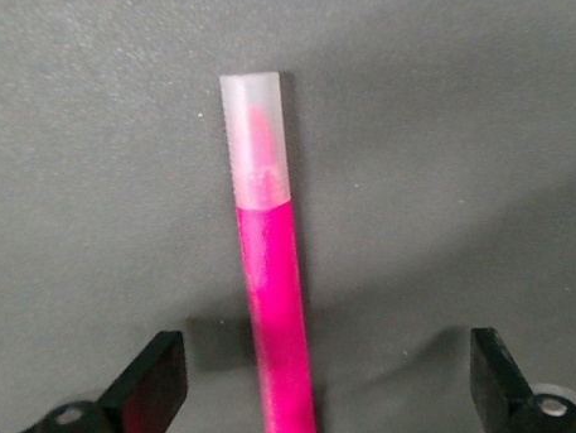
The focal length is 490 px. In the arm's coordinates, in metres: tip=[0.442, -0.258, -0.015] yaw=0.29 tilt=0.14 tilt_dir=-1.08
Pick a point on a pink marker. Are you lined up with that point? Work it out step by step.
Pink marker: at (267, 284)
Where the gripper would land: (330, 362)
Error right in the image: about -0.015 m
Error up in the image: about 0.036 m
Image right, in the arm's axes = (cos(yaw), sin(yaw)) = (cos(0.29), sin(0.29)) = (0.958, 0.286)
Image up, in the arm's axes = (-sin(yaw), cos(yaw)) = (-0.286, 0.958)
Move = error right * image right + error up * image up = -0.015 * (0.958, 0.286) + 0.036 * (-0.286, 0.958) = (-0.025, 0.030) m
New position = tip + move = (0.442, -0.258) + (-0.025, 0.030) = (0.417, -0.228) m
Length of the move = sqrt((-0.025)^2 + 0.030^2) = 0.039 m
Lined up (within 0.02 m)? 0.039 >= 0.02, so no
